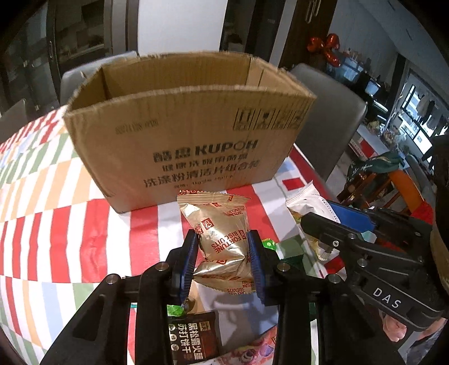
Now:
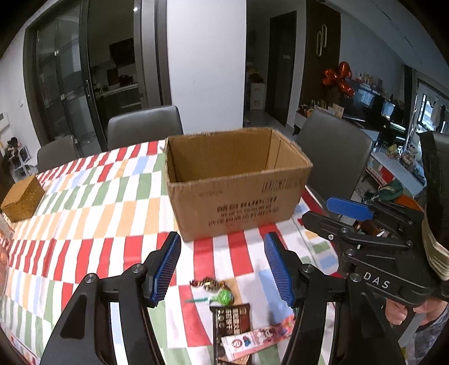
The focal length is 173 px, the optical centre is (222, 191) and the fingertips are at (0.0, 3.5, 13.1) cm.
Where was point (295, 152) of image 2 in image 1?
[287, 82]
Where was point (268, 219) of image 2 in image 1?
[242, 179]
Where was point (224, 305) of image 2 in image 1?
[176, 316]
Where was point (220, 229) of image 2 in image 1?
[167, 193]
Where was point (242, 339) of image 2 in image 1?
out of view
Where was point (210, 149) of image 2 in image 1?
[159, 79]
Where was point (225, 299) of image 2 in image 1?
[176, 308]
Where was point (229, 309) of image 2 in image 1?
[184, 325]
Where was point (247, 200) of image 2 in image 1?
[207, 142]
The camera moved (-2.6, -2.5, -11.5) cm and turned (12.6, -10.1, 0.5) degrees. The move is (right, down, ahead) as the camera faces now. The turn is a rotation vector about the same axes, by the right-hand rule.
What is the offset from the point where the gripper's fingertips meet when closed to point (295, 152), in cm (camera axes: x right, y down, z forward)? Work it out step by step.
Match in image 1: (287, 82)
Lens distortion: too large to triangulate
Estimated depth ≈ 29.9 cm
Right of the camera ≈ 13.8 cm
Down from the camera ≈ -7.2 cm
From the fingertips = (right, down, depth) - fingertips = (13.8, -7.2, 29.9) - (0.0, 3.5, 13.1) = (13.8, -10.7, 16.8) cm
Between the fingers? no
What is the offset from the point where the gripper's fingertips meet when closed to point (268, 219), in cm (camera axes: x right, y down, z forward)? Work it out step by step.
Match in image 1: (242, 179)
Lens distortion: small
Corrected for the turn = (242, 179) rotated by (-12.6, 10.1, -0.5) degrees = (274, 217)
Shift in x = 274 - 268 = 6 px, too small to triangulate
Estimated depth ≈ 33.3 cm
Right of the camera ≈ 9.2 cm
Down from the camera ≈ 5.7 cm
From the fingertips = (right, down, depth) - fingertips = (9.2, 5.7, 33.3) - (0.0, 3.5, 13.1) = (9.2, 2.2, 20.2) cm
Between the fingers? no
